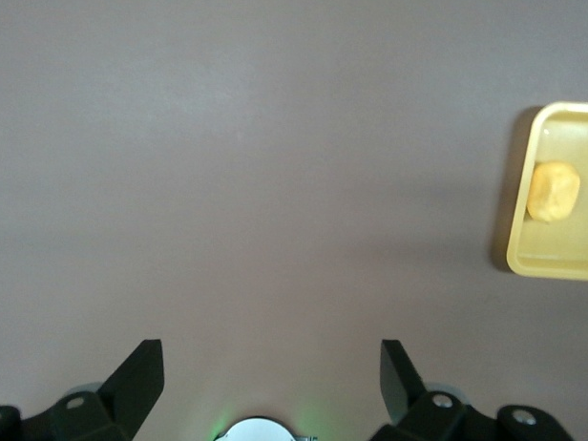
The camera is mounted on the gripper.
distance from camera to the potato @ [553, 190], in centimeters?
=> 52.5
Can you tell if the tray @ [561, 266] is more than 73 cm away from the camera?
=> no
Give an estimate of the distance between the tray @ [561, 266] and the surface at [201, 112]. Give it in centimeters.
=> 61.9
